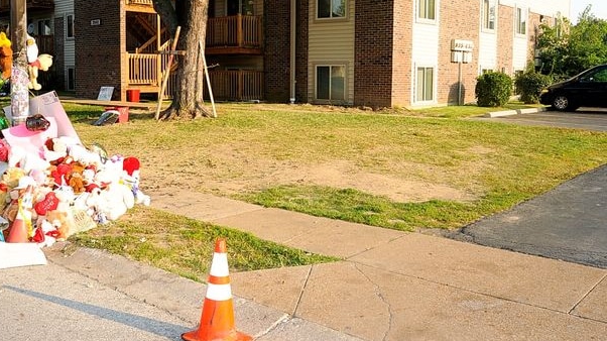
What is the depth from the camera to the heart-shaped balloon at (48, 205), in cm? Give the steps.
Edge pixels: (37, 214), (57, 196)
Physical size across the line of sight: about 27.1 cm
Size in the image = sqrt((57 - 37)^2 + (214 - 196)^2) = 27 px
Focal length: about 670 px
Distance from the camera = focal length * physical size / size in the image = 670 * 27.1 / 27 = 672.5 cm
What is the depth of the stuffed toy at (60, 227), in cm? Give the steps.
Edge pixels: (59, 210), (59, 240)
Physical size across the line of sight: about 30.7 cm
Size in the image = 240 - 210 = 30 px
Distance from the camera = focal length * physical size / size in the image = 670 * 30.7 / 30 = 685.6 cm
